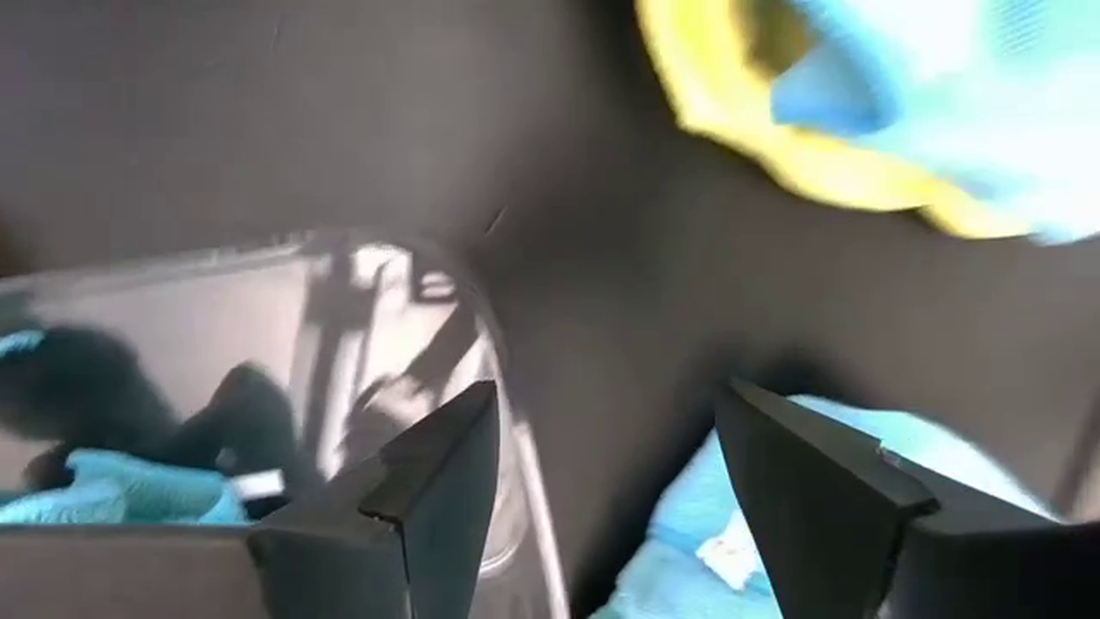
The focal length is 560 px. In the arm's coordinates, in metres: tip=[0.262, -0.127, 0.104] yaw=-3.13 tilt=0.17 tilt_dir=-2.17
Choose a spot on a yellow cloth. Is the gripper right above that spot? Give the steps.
Yellow cloth: at (708, 95)
Where the gripper would land: (554, 305)
Error right in the picture ≈ 0.049 m
Error up in the picture ≈ 0.073 m
Picture right, in the arm's axes = (cos(yaw), sin(yaw)) = (cos(-3.13), sin(-3.13)) = (-1.000, -0.012)
Picture up, in the arm's axes = (-sin(yaw), cos(yaw)) = (0.012, -1.000)
Move = error right * picture right + error up * picture up = 0.049 * (-1.000, -0.012) + 0.073 * (0.012, -1.000) = (-0.048, -0.074) m
New position = tip + move = (0.262, -0.127) + (-0.048, -0.074) = (0.214, -0.201) m
Distance to move = sqrt((-0.048)^2 + (-0.074)^2) = 0.088 m
Lined up (within 0.02 m)? 0.088 >= 0.02, so no
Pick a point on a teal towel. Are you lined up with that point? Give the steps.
Teal towel: at (128, 490)
Where the gripper would land: (554, 305)
Error right in the picture ≈ -0.136 m
Error up in the picture ≈ -0.045 m
Picture right, in the arm's axes = (cos(yaw), sin(yaw)) = (cos(-3.13), sin(-3.13)) = (-1.000, -0.012)
Picture up, in the arm's axes = (-sin(yaw), cos(yaw)) = (0.012, -1.000)
Move = error right * picture right + error up * picture up = -0.136 * (-1.000, -0.012) + (-0.045) * (0.012, -1.000) = (0.135, 0.047) m
New position = tip + move = (0.262, -0.127) + (0.135, 0.047) = (0.397, -0.080) m
Distance to move = sqrt(0.135^2 + 0.047^2) = 0.143 m
Lined up (within 0.02 m)? 0.143 >= 0.02, so no
